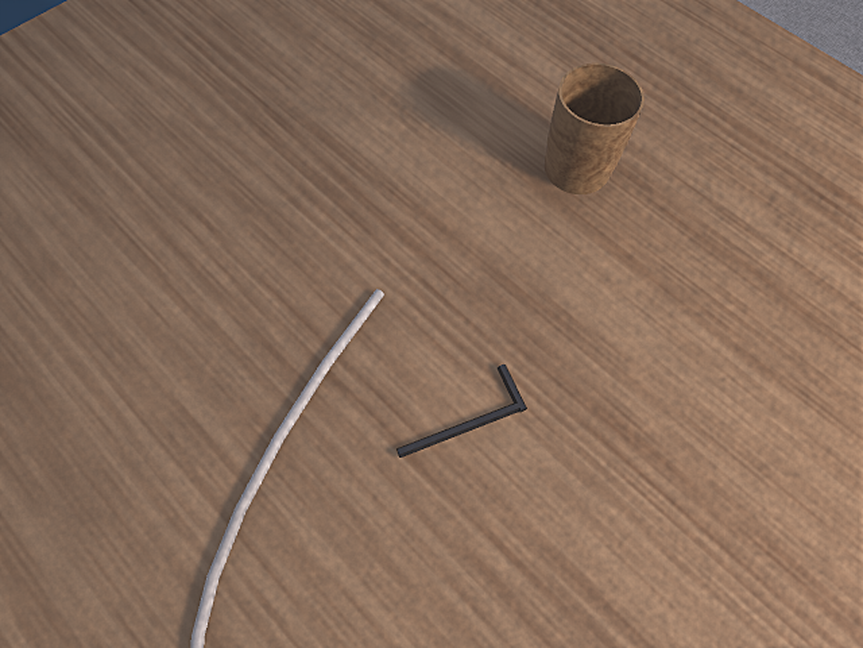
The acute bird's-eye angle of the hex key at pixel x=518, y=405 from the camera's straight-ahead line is 65 deg.
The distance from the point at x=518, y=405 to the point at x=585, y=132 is 12.2 cm.
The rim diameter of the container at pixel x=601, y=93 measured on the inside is 3.5 cm.
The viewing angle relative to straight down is 27 deg.
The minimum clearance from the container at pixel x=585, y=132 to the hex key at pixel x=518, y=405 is 9.9 cm.
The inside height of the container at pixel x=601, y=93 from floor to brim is 4.1 cm.
